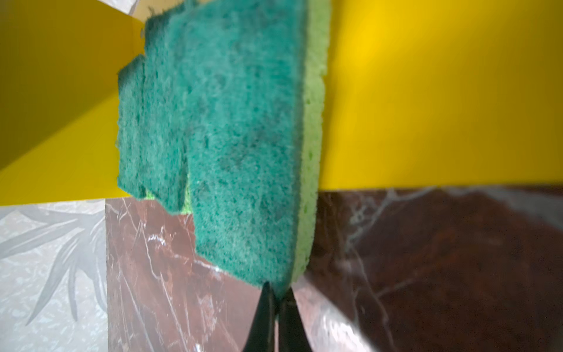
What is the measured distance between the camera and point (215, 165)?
0.100 metres

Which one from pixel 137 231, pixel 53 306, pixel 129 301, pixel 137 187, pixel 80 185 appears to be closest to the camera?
pixel 137 187

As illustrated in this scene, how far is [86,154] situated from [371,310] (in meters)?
0.267

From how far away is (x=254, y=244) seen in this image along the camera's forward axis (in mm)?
95

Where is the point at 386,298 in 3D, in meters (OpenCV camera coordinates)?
(0.045, 0.045, 0.079)

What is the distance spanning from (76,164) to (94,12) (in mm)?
152

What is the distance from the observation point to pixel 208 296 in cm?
16.4

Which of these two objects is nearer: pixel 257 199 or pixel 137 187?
pixel 257 199

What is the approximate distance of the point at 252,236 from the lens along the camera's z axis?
0.095 m

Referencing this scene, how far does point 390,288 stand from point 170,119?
0.454 feet

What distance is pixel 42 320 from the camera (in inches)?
15.61

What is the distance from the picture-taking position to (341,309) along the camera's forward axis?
0.299 feet

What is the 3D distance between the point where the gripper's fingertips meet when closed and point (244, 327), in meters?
0.064

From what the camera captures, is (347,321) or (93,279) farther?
(93,279)

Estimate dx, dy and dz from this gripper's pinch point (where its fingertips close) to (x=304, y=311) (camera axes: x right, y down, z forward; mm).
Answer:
(17, 15, 9)

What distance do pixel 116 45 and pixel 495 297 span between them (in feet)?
1.116

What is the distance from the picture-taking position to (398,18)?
0.064 meters

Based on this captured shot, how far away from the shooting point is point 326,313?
0.096 metres

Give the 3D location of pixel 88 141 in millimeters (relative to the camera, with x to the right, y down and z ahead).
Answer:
(-188, -34, 201)

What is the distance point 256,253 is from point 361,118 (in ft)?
0.233

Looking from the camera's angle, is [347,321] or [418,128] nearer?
[418,128]

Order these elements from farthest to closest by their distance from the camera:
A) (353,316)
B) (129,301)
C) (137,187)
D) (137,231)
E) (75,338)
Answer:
(75,338) → (129,301) → (137,231) → (137,187) → (353,316)

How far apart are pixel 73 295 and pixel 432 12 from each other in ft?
2.204

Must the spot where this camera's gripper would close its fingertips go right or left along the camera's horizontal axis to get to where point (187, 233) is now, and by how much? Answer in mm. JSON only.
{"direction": "left", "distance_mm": 79}

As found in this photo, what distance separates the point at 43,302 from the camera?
39.7cm

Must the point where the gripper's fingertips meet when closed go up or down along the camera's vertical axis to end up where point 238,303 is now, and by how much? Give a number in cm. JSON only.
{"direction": "down", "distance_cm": 3.3}

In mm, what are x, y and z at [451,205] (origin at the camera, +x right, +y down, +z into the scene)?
(59, 9, 66)
